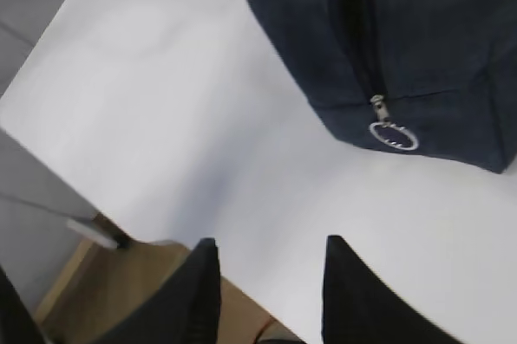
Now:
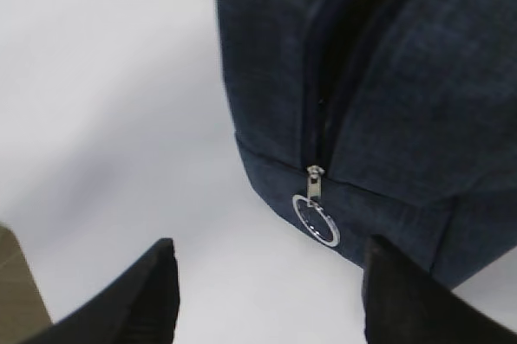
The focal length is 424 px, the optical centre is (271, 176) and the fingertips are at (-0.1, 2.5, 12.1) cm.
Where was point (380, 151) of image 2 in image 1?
[413, 64]
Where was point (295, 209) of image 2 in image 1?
[374, 135]
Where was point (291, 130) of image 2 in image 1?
[347, 78]
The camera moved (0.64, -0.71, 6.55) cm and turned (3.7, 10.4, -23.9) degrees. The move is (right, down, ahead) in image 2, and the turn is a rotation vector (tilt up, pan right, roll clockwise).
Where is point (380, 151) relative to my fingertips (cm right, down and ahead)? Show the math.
Same point in image 1: (413, 64)
Lens distortion: small, but there's too little parallax to triangulate reliably
Depth ≈ 14.2 cm
Right of the camera = (x − centre x) × depth ÷ focal length = (380 − 271) × 14.2 ÷ 424 = 3.7 cm
Down from the camera = (y − centre y) × depth ÷ focal length = (151 − 176) × 14.2 ÷ 424 = -0.8 cm
From the fingertips = (right, down, depth) − fingertips = (3.7, -0.8, 14.2) − (-0.1, 2.5, 12.1) = (3.8, -3.3, 2.1) cm
If I closed now, would that point be between the fingertips? no
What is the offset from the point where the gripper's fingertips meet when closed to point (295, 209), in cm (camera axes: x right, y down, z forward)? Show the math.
Same point in image 1: (374, 135)
Lens distortion: small
Without the rotation = (374, 135) rotated by (-3.7, -10.4, 23.9) degrees = (299, 191)
Shift in y = 191 − 209 = -18 px
Pixels from centre = 191 − 176 = 15 px
Depth = (focal length × move down − pixels from centre × move ahead) ÷ shift = (424 × (-0.71) − 15 × 6.55) ÷ (-18) = (-301.04 − 98.25) ÷ (-18) = -399.29 ÷ (-18) = 22.2 cm
Right of the camera = (x − centre x) × depth ÷ focal length = (295 − 271) × 22.2 ÷ 424 = 1.3 cm
Down from the camera = (y − centre y) × depth ÷ focal length = (209 − 176) × 22.2 ÷ 424 = 1.7 cm
From the fingertips = (right, down, depth) − fingertips = (1.3, 1.7, 22.2) − (-0.1, 2.5, 12.1) = (1.4, -0.8, 10.1) cm
If I closed now, would that point be between the fingertips? no
